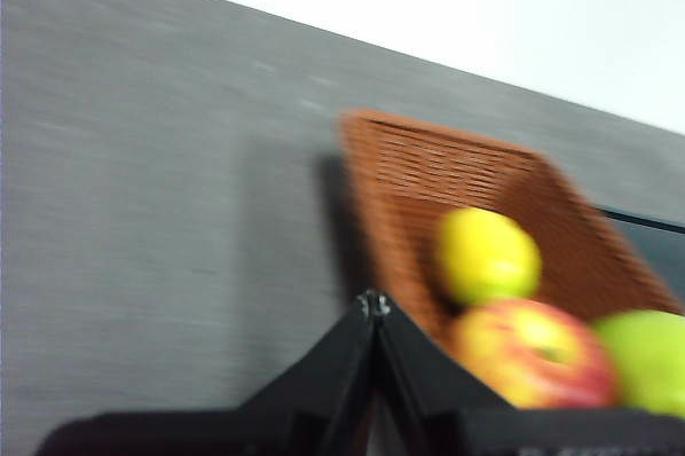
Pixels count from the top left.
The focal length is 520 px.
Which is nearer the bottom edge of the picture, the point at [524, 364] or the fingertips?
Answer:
The point at [524, 364] is nearer the bottom of the picture than the fingertips.
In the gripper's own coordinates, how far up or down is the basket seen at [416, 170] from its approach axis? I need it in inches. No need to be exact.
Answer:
Go 2 in down.
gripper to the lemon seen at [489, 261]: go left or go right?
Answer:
right
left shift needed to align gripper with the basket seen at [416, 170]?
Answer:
no
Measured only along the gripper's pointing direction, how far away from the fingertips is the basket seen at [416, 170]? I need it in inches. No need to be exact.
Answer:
I'd say 11 in.
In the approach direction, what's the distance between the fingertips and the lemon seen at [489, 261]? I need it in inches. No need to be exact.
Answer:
Around 6 in forward.
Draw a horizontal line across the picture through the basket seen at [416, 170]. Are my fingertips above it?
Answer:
No.
